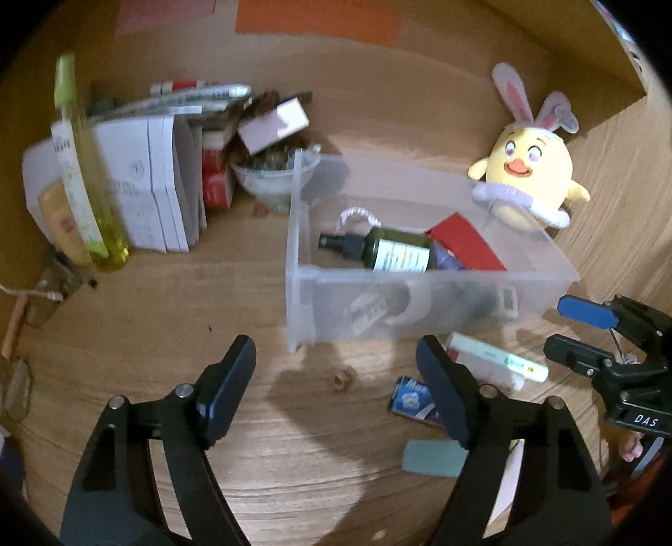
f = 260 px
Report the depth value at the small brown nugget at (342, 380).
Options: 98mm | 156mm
156mm
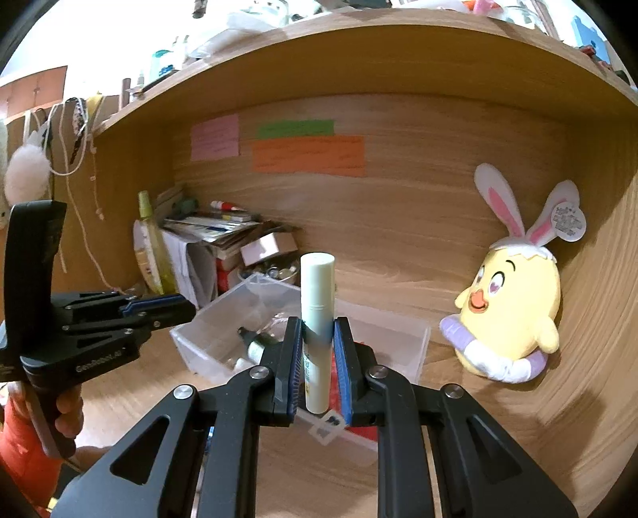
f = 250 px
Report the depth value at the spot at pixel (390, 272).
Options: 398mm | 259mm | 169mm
398mm
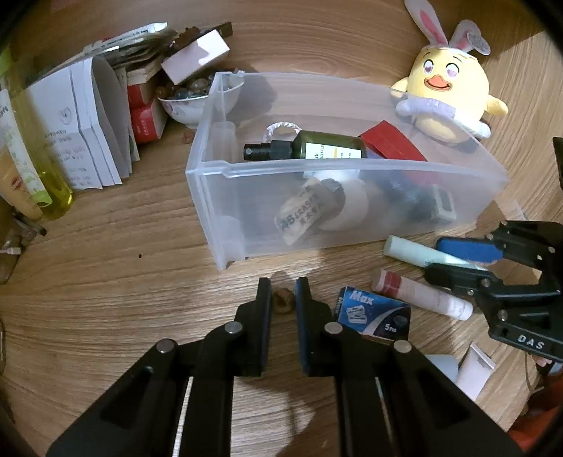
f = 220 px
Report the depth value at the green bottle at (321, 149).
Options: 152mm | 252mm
152mm
